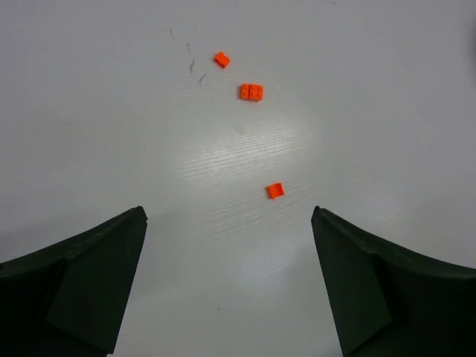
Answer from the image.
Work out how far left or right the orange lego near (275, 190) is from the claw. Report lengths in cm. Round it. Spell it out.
right five centimetres
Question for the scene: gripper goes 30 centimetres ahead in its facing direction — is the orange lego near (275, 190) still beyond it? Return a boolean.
false
